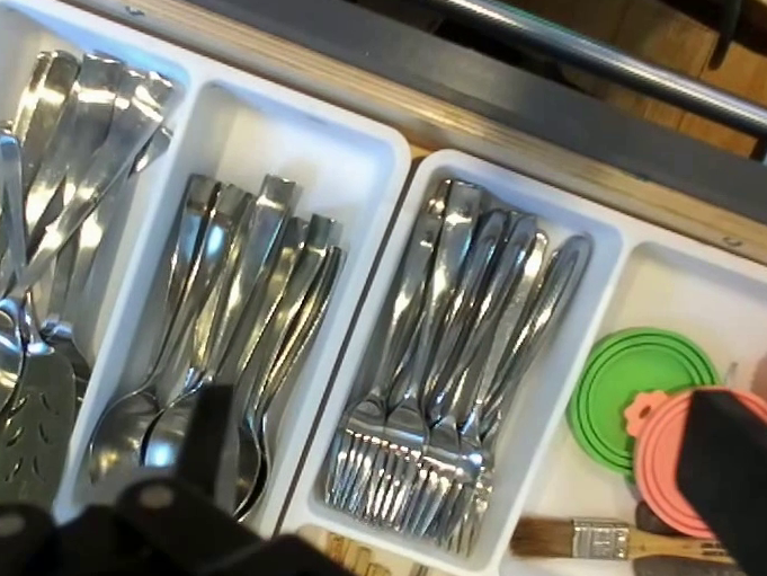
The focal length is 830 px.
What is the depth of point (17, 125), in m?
0.476
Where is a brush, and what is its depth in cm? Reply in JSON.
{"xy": [549, 538], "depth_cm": 50.6}
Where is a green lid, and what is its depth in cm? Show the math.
Location: (643, 360)
Edges: (579, 444), (682, 337)
Size in the image = sqrt((682 - 579)^2 + (444 - 337)^2) = 149 px
Real size: about 8.8 cm
Distance from the camera = focal length * real size / size in the image = 830 * 8.8 / 149 = 49.0 cm
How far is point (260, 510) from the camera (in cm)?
48.2
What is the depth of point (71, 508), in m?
0.475
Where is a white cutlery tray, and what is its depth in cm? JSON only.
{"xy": [253, 129], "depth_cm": 48.7}
